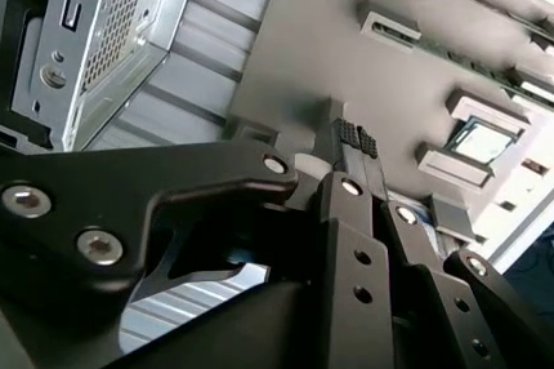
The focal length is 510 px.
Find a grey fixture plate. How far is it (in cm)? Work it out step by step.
Pixel: (311, 57)
Edges: (268, 6), (547, 119)
Apparent size = √((547 − 268)² + (119 − 6)²) = 301 px
True size ≈ 21.4 cm
Depth = focal length × true size / apparent size = 510 × 21.4 / 301 = 36.3 cm
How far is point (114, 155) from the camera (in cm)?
9.1
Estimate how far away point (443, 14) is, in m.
0.330
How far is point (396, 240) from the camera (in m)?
0.119
